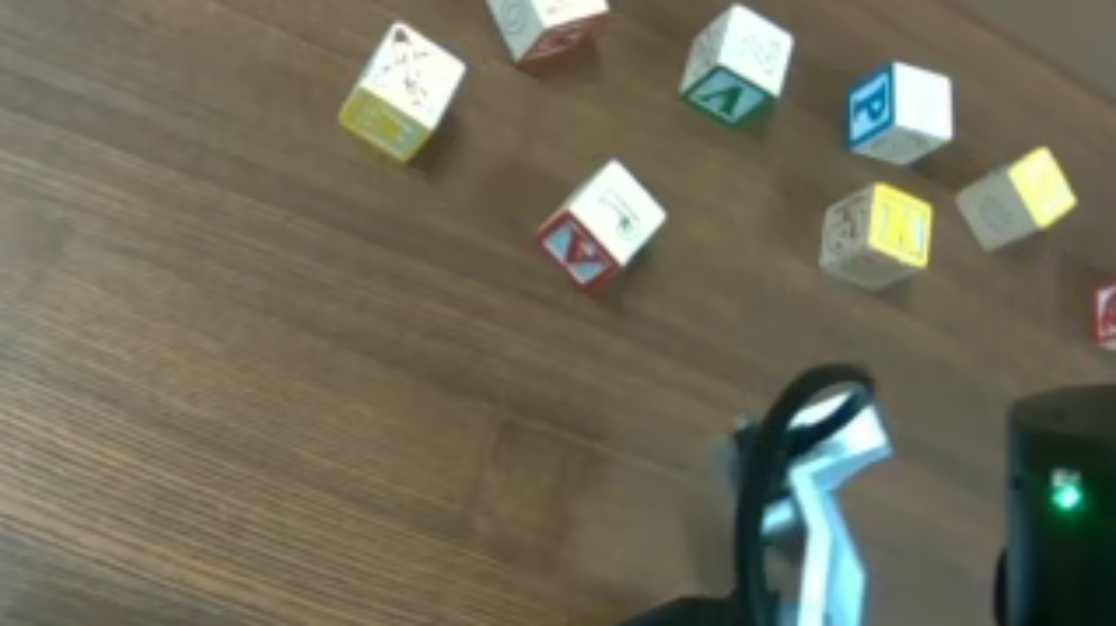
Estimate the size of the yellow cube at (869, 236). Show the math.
Actual size ≈ 4.2 cm
Endpoints: (822, 233), (930, 241)
Apparent size = √((930 − 822)² + (241 − 233)²) = 108 px
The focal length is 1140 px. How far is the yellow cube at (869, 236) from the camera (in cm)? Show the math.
Depth = focal length × actual size ÷ apparent size = 1140 × 4.2 ÷ 108 = 44.3 cm
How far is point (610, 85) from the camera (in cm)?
45.7
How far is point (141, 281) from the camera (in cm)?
37.7
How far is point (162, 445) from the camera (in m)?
0.369
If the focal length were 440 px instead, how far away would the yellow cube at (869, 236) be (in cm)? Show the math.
Depth = focal length × actual size ÷ apparent size = 440 × 4.2 ÷ 108 = 17.1 cm
